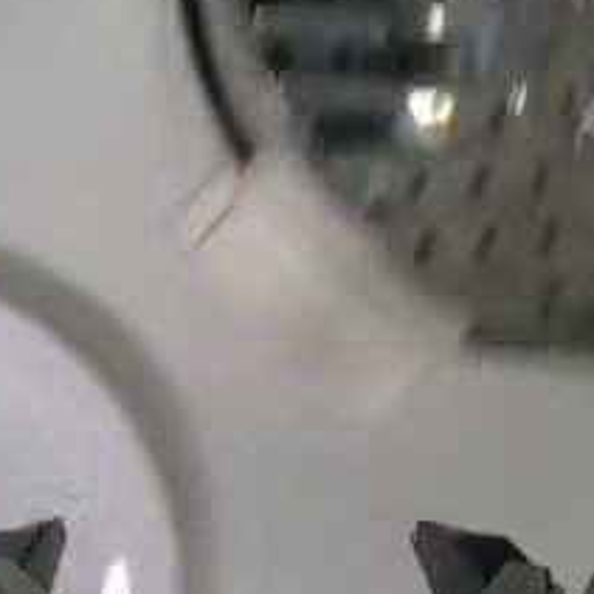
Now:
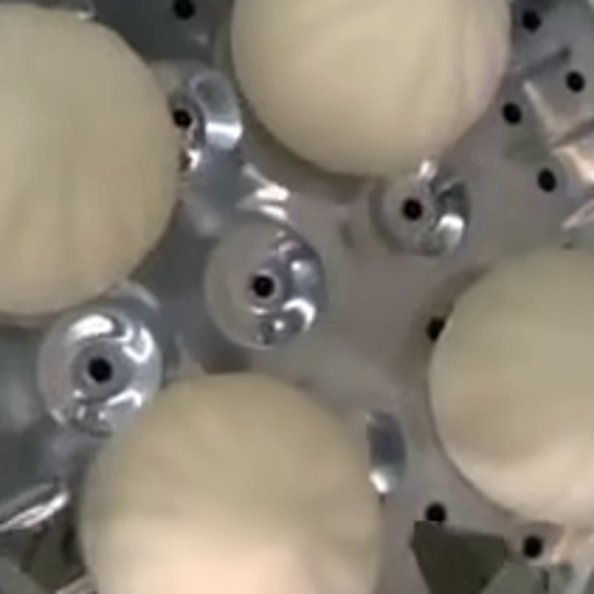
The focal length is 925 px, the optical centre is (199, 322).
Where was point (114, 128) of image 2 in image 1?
out of view
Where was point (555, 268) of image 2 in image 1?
out of view
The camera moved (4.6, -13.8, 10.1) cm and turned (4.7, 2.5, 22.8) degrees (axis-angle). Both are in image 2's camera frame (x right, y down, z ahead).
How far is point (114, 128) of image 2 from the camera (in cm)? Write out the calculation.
Match in image 1: out of view, so can't triangulate
Depth by eye ≈ 21.1 cm
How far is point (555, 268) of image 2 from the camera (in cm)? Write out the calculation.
Match in image 1: out of view, so can't triangulate
Depth by eye ≈ 23.8 cm
